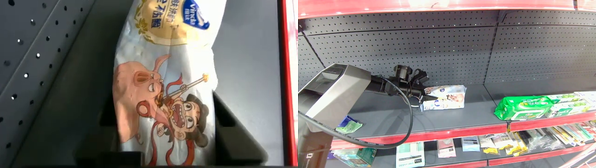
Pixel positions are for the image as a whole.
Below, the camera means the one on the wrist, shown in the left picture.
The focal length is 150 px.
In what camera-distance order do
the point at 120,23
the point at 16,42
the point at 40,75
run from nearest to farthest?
the point at 16,42, the point at 40,75, the point at 120,23

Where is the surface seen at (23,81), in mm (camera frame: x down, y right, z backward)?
(-5, -134, -161)

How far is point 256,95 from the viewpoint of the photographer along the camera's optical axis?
0.540 ft

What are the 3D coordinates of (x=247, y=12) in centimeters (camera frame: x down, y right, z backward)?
(-10.1, 13.3, -20.7)

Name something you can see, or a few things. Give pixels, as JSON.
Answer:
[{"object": "pack", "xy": [162, 93]}]

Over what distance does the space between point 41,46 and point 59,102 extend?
2.69 inches

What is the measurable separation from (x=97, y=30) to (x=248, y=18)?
20.8 centimetres

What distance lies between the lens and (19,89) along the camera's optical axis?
158 mm

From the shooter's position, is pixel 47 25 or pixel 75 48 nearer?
pixel 47 25

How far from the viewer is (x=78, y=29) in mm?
215

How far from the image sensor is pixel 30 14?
154 millimetres

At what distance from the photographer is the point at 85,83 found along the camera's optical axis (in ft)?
0.641

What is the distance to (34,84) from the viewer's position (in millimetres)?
173

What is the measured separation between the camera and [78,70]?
0.200 meters

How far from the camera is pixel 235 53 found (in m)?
0.185

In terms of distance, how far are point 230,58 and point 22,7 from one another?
8.97 inches

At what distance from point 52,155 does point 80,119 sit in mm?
48

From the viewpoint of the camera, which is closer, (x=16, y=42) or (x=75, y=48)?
(x=16, y=42)
